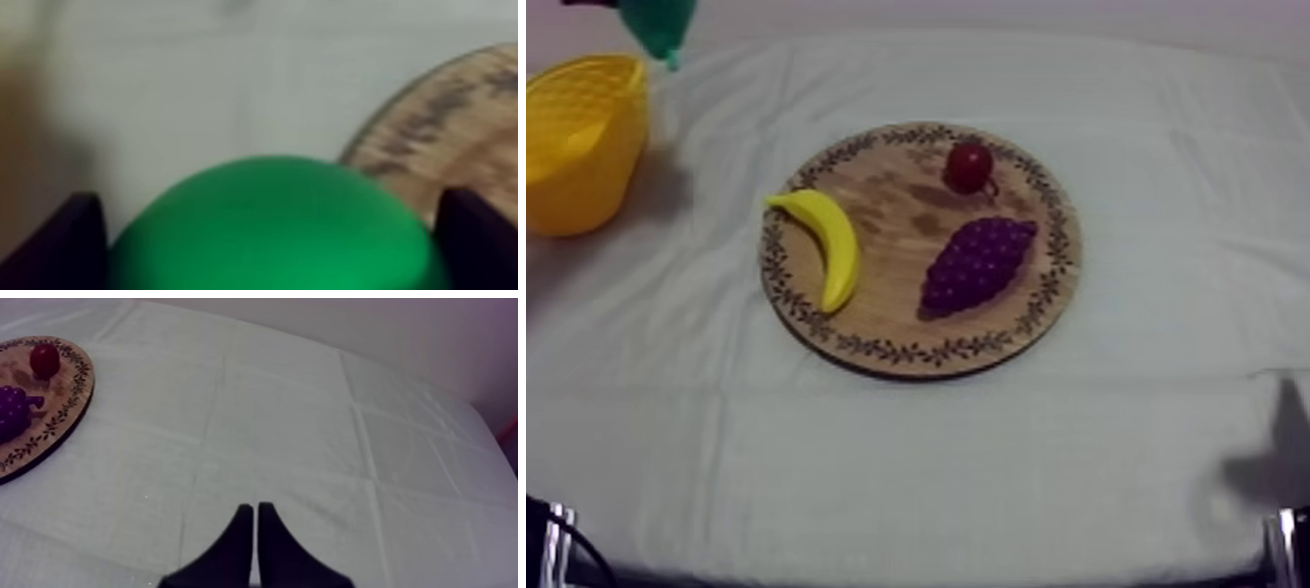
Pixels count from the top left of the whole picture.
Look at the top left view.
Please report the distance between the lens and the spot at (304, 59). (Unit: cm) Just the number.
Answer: 43.3
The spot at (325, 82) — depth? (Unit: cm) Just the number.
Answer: 43.3
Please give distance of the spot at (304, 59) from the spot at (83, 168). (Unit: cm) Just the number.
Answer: 14.5
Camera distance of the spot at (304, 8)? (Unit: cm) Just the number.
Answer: 43.7
